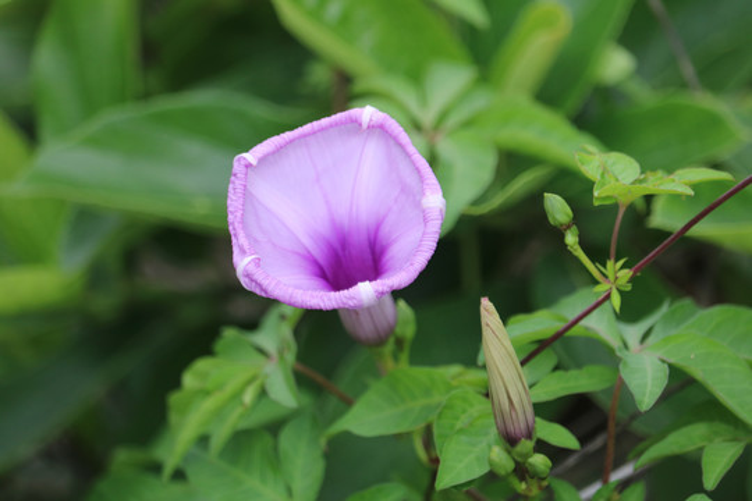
Find the real distance, not the image one, between the unopened flower bud at (506,380) and the flower tube at (336,219). 2.7 inches.
Find the real distance, not the image one, between the reddish-brown stem at (690,224) and the green leaf at (158,156). 8.9 inches.
Can you tell whether the flower tube is broader than 3 inches? No.
